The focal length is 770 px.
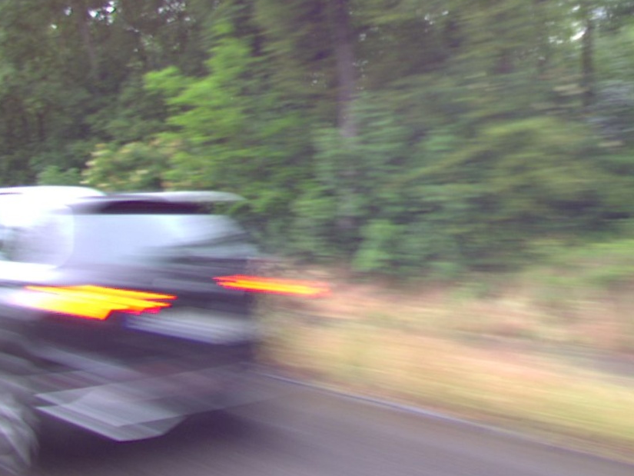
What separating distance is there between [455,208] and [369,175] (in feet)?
7.27

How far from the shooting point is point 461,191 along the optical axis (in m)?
12.9

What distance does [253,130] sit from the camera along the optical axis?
19583 mm

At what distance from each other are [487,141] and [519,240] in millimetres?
2649

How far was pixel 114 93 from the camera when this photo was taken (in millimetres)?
30637

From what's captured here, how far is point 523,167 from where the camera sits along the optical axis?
13942 mm

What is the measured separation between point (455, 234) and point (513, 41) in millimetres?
3673

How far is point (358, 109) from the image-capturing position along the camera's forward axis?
712 inches

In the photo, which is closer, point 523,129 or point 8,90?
point 523,129

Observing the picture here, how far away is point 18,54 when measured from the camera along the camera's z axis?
111 ft

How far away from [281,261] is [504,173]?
960 cm

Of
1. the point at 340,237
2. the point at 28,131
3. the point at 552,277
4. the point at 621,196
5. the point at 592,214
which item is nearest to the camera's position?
the point at 552,277

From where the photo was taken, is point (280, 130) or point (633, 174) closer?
point (633, 174)

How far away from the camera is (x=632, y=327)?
358 inches

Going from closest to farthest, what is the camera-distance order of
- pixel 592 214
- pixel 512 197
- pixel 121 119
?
pixel 512 197 < pixel 592 214 < pixel 121 119

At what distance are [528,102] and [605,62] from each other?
1577cm

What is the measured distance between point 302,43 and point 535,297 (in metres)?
8.48

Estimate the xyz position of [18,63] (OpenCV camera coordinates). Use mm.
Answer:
(-11407, -6611, 31281)

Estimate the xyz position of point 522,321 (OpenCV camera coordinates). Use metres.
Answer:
(2.82, 1.12, 10.32)

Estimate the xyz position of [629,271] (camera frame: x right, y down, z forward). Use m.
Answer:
(4.27, 0.46, 10.04)

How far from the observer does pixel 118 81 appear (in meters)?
30.1

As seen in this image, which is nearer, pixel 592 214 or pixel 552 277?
pixel 552 277

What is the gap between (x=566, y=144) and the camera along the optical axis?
12.9m
